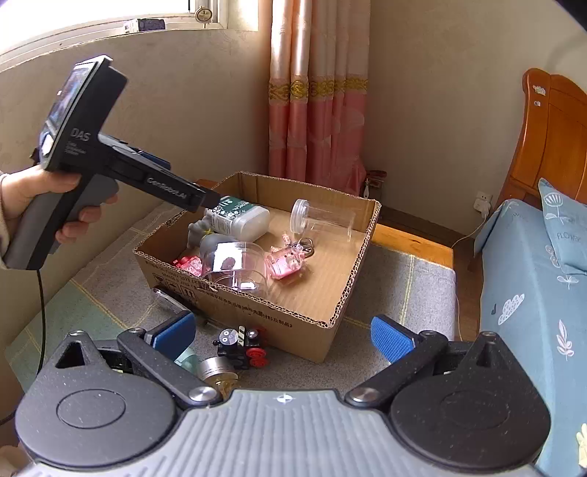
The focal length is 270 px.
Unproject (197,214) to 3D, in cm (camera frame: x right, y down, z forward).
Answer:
(-13.2, -5.7, 39.5)

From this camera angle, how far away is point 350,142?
98.4cm

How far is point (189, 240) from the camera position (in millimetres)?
385

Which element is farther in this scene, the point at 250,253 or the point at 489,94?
the point at 489,94

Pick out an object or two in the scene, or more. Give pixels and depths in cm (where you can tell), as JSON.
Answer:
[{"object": "silver-capped jar", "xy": [217, 371], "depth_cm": 23.1}, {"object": "red toy", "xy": [188, 263]}]

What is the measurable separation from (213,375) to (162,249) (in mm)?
195

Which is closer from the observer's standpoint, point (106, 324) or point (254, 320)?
point (254, 320)

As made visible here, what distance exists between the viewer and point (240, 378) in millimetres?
267

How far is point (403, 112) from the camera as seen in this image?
1.071m

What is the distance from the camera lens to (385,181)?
4.354 ft

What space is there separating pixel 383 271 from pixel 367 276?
3.1 centimetres

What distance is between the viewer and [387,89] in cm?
103.9

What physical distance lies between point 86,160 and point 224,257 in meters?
0.172

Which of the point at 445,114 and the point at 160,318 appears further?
the point at 445,114

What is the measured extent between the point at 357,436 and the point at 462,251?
147.1 centimetres

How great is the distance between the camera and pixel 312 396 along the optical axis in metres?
0.057

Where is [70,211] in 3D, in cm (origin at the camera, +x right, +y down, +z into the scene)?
(-17.8, -3.4, 17.3)

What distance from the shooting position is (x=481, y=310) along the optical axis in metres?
0.788
